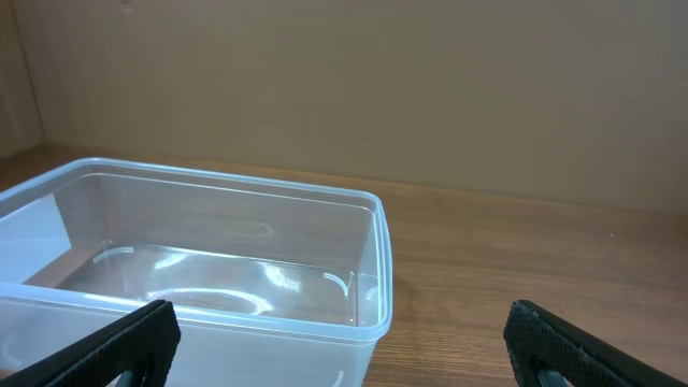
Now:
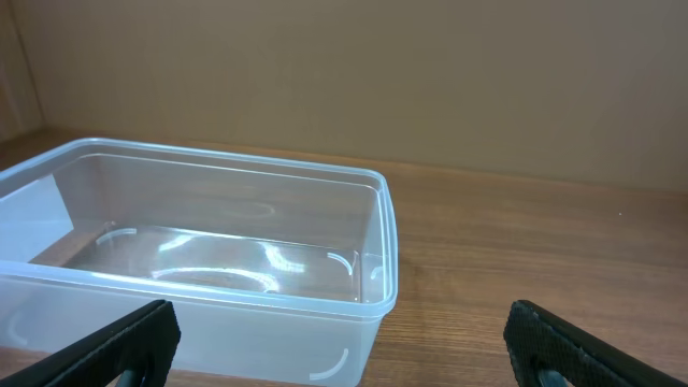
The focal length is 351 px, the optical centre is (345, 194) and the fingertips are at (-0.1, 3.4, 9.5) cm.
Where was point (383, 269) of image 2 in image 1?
[378, 290]
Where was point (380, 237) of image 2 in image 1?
[375, 258]
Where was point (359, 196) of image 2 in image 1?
[355, 217]
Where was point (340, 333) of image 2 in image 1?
[334, 356]
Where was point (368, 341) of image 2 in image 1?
[363, 363]
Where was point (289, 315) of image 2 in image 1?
[284, 338]
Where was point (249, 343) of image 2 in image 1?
[244, 366]
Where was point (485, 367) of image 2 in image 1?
out of view
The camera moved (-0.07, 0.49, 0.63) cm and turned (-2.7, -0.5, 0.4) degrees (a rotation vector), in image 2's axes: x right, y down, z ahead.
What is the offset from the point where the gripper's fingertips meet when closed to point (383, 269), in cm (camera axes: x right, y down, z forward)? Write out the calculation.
In image 1: (378, 290)
Lens distortion: small
Without the rotation = (378, 290) rotated by (2.7, 0.5, -0.4) degrees = (381, 272)
Parallax in y = 272 - 269 = 3 px, too small to triangulate
Depth ≈ 24.1 cm
Right of the camera = (x - centre x) × depth / focal length = (383 - 345) × 24.1 / 351 = 2.6 cm
Down from the camera = (y - centre y) × depth / focal length = (269 - 194) × 24.1 / 351 = 5.1 cm
Offset = (right, down, depth) - fingertips = (2.6, 5.1, 24.1) - (-0.1, 3.4, 9.5) = (2.7, 1.7, 14.6) cm
Between the fingers? no
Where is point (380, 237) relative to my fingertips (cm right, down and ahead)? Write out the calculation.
In image 1: (375, 258)
Lens distortion: small
Without the rotation = (375, 258) rotated by (2.7, 0.5, -0.4) degrees = (378, 241)
Parallax in y = 241 - 237 = 4 px, too small to triangulate
Depth ≈ 27.8 cm
Right of the camera = (x - centre x) × depth / focal length = (380 - 345) × 27.8 / 351 = 2.8 cm
Down from the camera = (y - centre y) × depth / focal length = (237 - 194) × 27.8 / 351 = 3.4 cm
Offset = (right, down, depth) - fingertips = (2.8, 3.4, 27.8) - (-0.1, 3.4, 9.5) = (2.9, 0.0, 18.3) cm
Between the fingers? no
